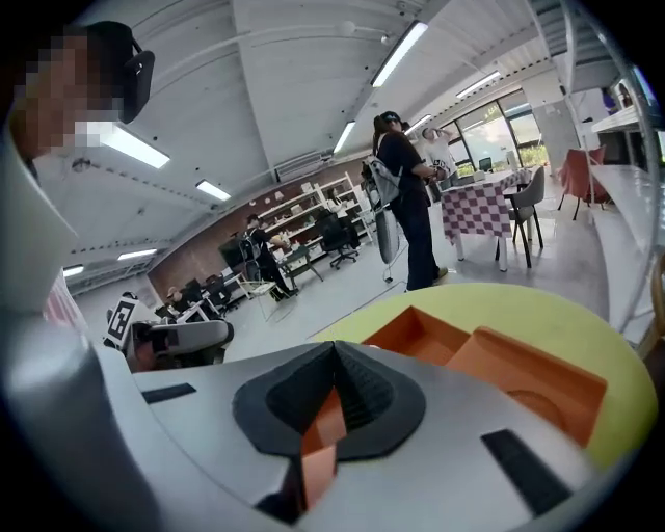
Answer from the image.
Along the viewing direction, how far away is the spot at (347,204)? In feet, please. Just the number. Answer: 15.4
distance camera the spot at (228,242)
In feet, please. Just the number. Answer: 13.8
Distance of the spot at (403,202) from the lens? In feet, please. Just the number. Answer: 3.4
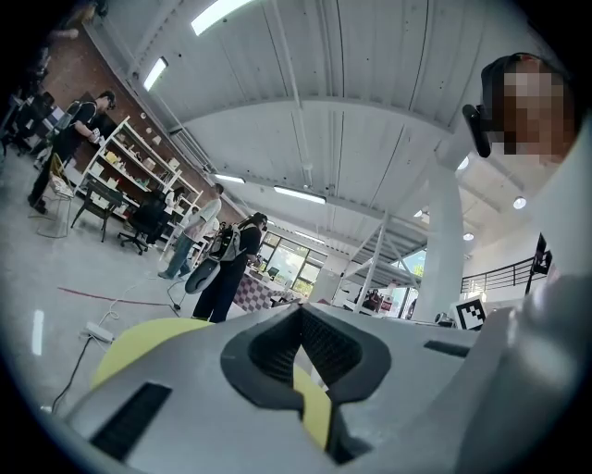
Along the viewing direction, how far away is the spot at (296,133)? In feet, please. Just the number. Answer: 6.5
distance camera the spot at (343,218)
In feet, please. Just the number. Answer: 12.4
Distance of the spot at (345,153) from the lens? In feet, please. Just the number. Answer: 6.4
